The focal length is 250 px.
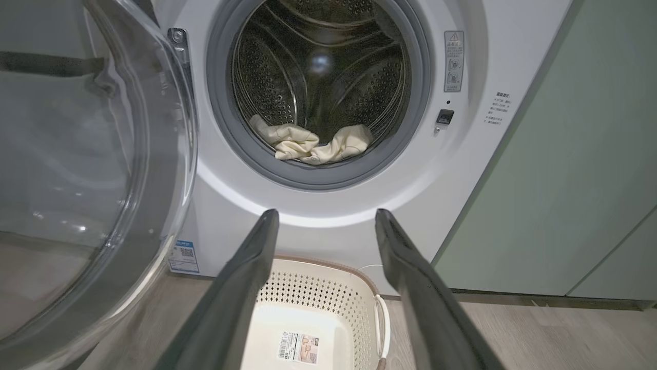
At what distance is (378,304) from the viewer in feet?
1.502

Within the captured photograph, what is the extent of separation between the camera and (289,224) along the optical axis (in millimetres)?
487

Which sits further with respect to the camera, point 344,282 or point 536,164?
point 344,282

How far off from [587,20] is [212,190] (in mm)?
594

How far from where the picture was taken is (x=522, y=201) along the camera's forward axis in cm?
45.0

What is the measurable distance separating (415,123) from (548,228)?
375 millimetres

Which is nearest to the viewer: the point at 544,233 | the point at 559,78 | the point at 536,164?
the point at 559,78

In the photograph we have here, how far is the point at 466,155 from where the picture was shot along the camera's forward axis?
39.8cm

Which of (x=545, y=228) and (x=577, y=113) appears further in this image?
(x=545, y=228)

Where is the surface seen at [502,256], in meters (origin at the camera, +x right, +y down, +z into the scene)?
(0.379, 0.166, 0.534)

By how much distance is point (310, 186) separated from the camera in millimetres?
459

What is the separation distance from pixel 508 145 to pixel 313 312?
1.679ft

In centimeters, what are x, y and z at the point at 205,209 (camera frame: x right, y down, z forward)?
(-22.9, 5.7, 46.7)

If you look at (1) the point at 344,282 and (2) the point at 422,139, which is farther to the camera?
(1) the point at 344,282

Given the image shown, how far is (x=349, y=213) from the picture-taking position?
1.603 feet

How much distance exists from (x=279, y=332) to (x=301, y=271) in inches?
5.43

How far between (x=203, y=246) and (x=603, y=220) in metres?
0.829

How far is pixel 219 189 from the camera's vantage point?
444 millimetres

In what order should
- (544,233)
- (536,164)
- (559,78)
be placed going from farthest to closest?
1. (544,233)
2. (536,164)
3. (559,78)

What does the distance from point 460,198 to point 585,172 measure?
0.219 metres

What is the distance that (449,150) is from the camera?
15.85 inches

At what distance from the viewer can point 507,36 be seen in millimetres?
304

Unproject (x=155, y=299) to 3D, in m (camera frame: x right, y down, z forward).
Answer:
(-0.396, 0.277, 0.565)
